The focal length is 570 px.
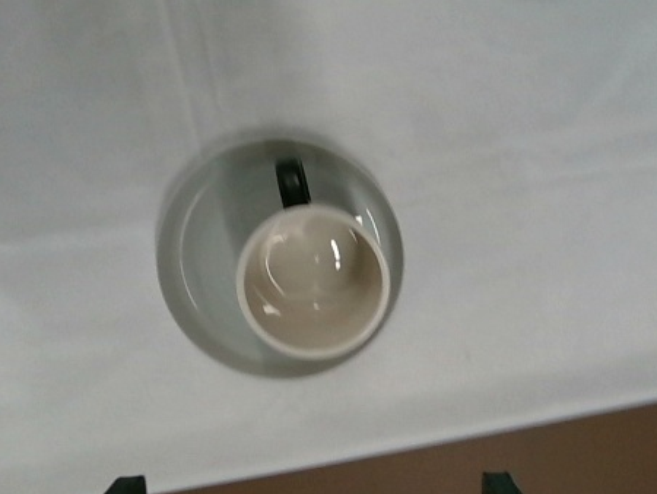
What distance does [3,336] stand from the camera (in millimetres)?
454

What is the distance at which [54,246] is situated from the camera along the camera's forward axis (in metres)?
0.44

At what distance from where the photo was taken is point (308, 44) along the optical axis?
41.2 centimetres

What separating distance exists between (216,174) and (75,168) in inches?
4.17

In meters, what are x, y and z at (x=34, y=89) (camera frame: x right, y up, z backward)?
(-0.212, 0.113, -0.420)

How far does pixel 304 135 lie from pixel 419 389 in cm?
22.3

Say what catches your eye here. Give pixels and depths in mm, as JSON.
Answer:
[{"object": "mug", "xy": [314, 282], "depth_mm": 438}]

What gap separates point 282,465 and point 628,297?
0.32m

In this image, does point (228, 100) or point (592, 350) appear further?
point (592, 350)

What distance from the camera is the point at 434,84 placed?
0.41 meters

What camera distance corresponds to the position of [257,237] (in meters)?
0.34

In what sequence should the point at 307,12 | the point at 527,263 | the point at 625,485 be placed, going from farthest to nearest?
the point at 625,485 > the point at 527,263 > the point at 307,12

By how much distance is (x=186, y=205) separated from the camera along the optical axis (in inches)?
16.79

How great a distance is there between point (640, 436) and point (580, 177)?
23.1cm

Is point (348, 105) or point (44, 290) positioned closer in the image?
point (348, 105)

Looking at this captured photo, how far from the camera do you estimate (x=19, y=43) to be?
41.5 cm

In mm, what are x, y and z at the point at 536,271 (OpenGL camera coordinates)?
(164, -19, -438)

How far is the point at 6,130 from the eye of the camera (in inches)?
16.75
